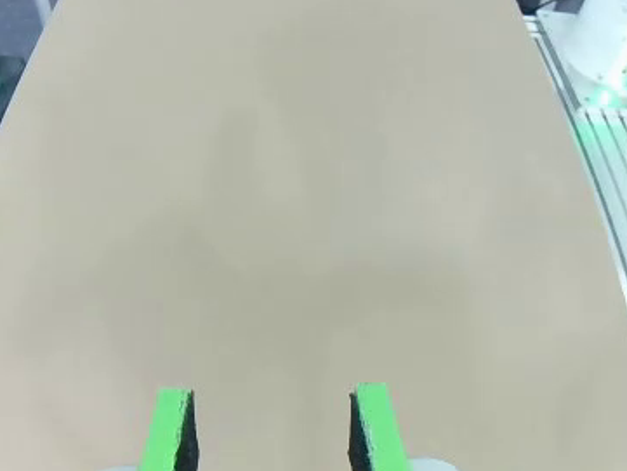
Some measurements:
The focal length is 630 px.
Estimate depth: point (106, 437). [cm] Roughly is fine. Leave out the unit.
Answer:
42
Would you say point (613, 374) is behind point (172, 26), depth-wise, from the camera's view? Answer yes or no.
Answer:
No
Checking: how far is point (563, 397) from my camera right now (cm)? Roughly is fine. Leave out the unit.
Answer:
45
In this picture, how far from the camera is point (468, 430) (cm)? Roughly is fine. Leave out the unit.
Answer:
43
Work out how far point (79, 404) is from the camera's viewpoint. [cm] Roughly is fine. Leave out the unit.
Answer:
43
